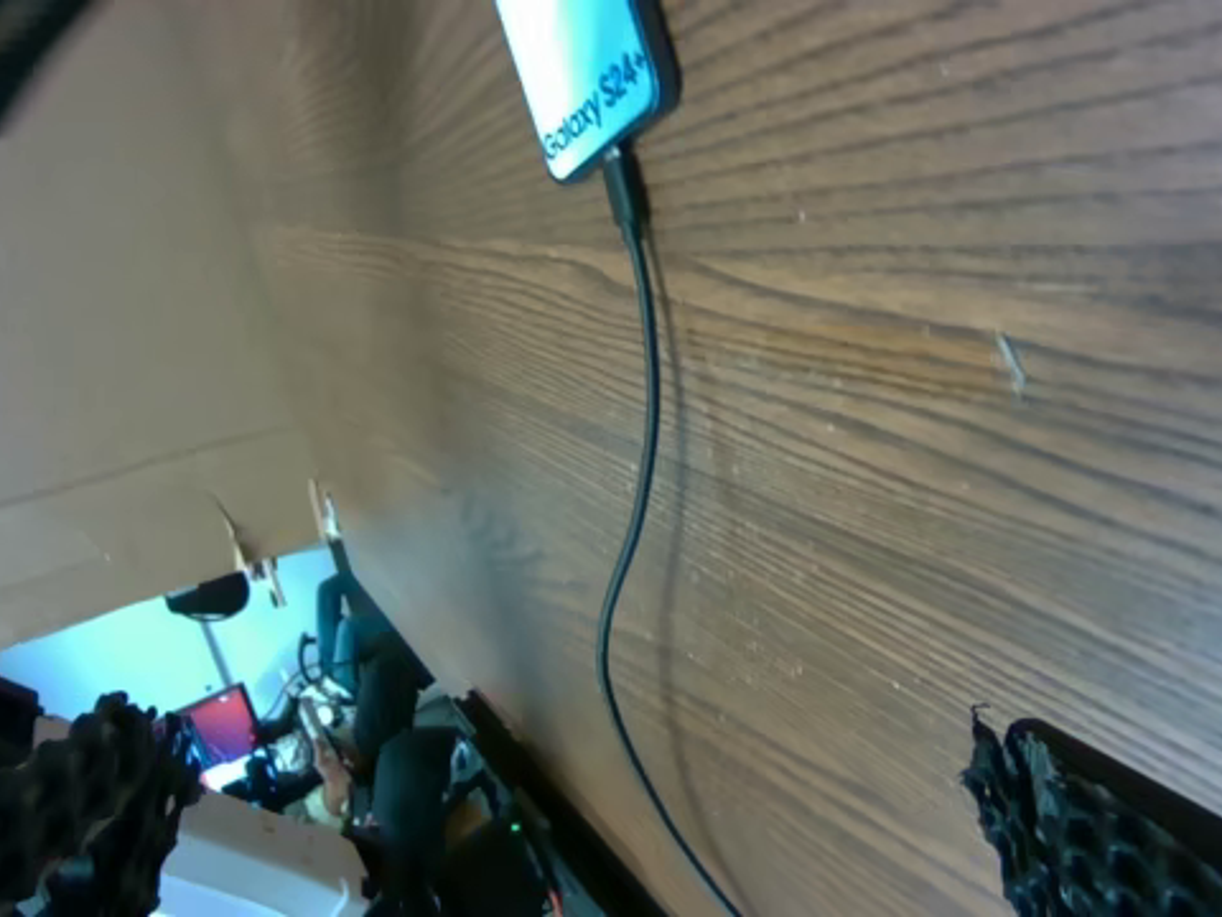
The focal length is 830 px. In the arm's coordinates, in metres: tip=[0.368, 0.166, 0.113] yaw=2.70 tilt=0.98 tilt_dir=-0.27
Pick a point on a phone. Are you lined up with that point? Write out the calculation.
Phone: pixel (594, 62)
Going straight down, the gripper lands at: (1147, 440)
Offset right in the image ≈ -0.172 m
Offset up in the image ≈ 0.046 m
Image right, in the arm's axes = (cos(yaw), sin(yaw)) = (cos(2.70), sin(2.70)) = (-0.904, 0.427)
Image up, in the arm's axes = (-sin(yaw), cos(yaw)) = (-0.427, -0.904)
Move = offset right * image right + offset up * image up = -0.172 * (-0.904, 0.427) + 0.046 * (-0.427, -0.904) = (0.136, -0.115) m
Goal = tip + move = (0.368, 0.166) + (0.136, -0.115) = (0.504, 0.051) m
Length of the move = sqrt(0.136^2 + (-0.115)^2) = 0.178 m
Lined up (within 0.02 m)? 0.178 >= 0.02, so no
